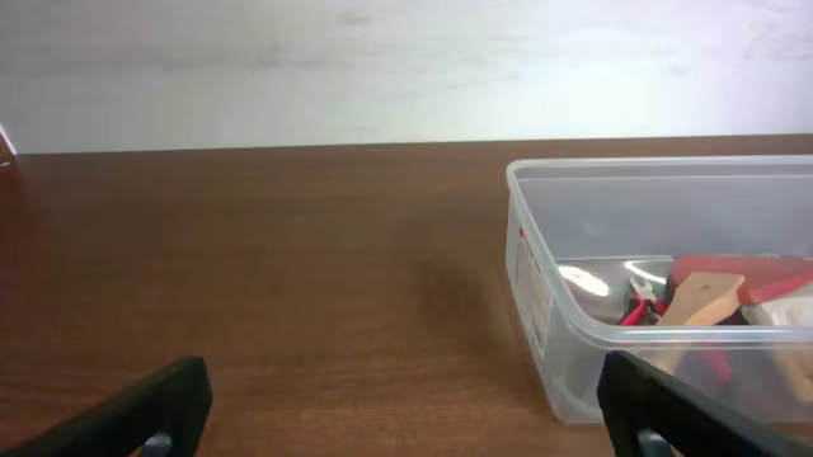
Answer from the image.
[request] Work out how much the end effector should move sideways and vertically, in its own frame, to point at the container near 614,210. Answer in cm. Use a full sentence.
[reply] It's 18.0 cm right and 7.0 cm down in the gripper's frame.
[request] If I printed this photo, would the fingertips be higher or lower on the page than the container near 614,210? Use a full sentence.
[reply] In the photo, the fingertips appear lower than the container near 614,210.
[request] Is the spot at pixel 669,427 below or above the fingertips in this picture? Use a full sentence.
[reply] The spot at pixel 669,427 appears below the fingertips in the picture.
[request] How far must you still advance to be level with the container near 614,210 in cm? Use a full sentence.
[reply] The axial distance from the jaws to the container near 614,210 is 25.9 cm.
